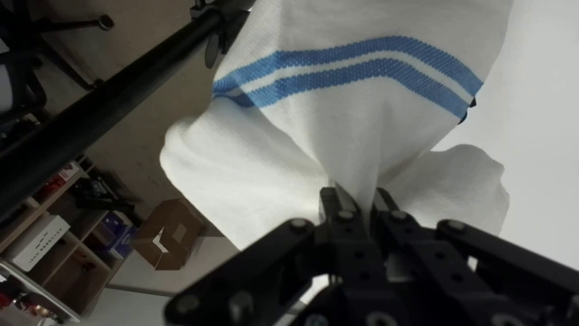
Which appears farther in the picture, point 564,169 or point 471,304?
point 564,169

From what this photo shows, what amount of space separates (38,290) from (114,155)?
0.80 m

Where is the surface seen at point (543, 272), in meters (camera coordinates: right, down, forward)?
(0.075, 0.032, 0.098)

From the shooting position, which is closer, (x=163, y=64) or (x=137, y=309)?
(x=163, y=64)

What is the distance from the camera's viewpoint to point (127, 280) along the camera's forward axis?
2183mm

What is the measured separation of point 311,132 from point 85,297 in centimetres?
244.2

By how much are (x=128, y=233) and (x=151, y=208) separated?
0.21 m

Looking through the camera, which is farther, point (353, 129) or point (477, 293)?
point (353, 129)

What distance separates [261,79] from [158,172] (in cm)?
191.2

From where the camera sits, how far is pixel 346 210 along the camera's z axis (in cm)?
13.4

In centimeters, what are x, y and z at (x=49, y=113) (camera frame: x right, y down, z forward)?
(-134.0, -27.9, 184.1)

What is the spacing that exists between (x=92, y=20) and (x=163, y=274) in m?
1.55

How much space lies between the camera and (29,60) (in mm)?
1271

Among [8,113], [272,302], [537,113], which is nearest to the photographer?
[272,302]

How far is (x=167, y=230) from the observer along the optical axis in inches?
79.74

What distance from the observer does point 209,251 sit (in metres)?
2.26

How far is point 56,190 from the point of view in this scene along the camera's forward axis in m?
1.80

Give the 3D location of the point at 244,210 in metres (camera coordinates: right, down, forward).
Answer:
(-0.026, 0.026, 0.184)

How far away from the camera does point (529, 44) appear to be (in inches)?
18.08

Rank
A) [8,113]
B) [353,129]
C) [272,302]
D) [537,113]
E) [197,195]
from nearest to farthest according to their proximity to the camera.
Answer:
1. [272,302]
2. [353,129]
3. [197,195]
4. [537,113]
5. [8,113]

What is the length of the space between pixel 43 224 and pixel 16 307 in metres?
0.50

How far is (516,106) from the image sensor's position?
1.684 feet

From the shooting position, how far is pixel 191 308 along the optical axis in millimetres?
83
